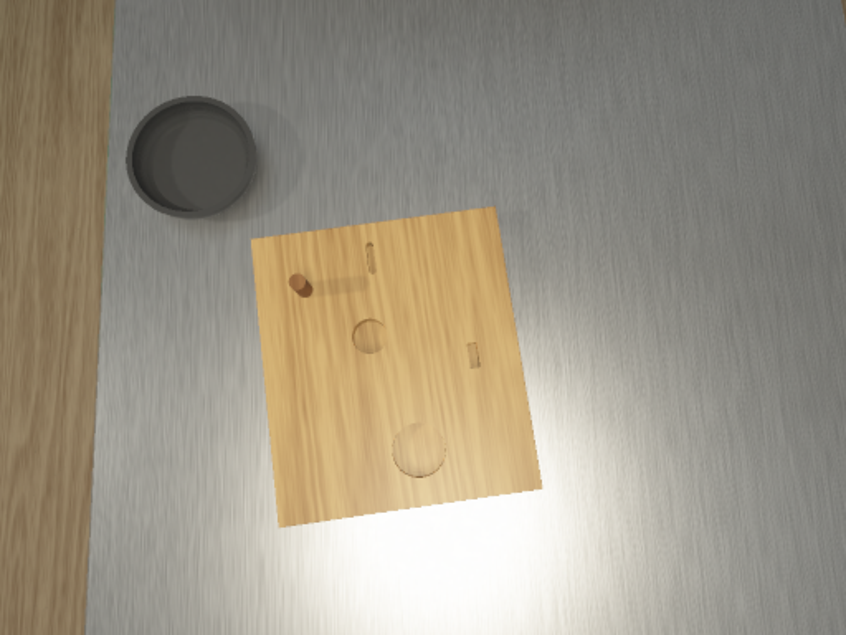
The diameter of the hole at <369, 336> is 2.1 centimetres.
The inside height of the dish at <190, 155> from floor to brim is 1.4 centimetres.
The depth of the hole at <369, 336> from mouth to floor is 1.0 centimetres.
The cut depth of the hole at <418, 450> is 0.7 centimetres.
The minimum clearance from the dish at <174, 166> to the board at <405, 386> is 2.6 centimetres.
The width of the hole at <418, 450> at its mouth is 3.1 centimetres.
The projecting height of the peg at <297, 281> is 2.3 centimetres.
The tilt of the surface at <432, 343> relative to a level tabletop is 0 deg.
